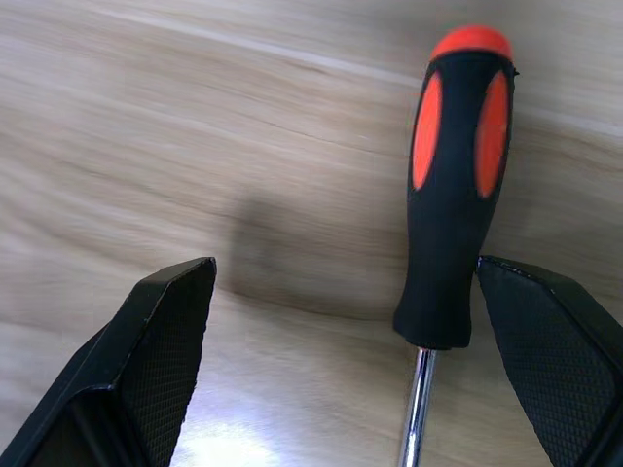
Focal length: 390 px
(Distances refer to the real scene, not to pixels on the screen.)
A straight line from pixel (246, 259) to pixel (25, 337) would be 74 millimeters long.
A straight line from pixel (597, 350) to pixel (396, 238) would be 59 millimeters long.
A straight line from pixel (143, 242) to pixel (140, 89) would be 51 millimeters long.
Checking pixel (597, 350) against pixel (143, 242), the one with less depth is pixel (597, 350).
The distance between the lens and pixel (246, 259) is 116 millimeters.
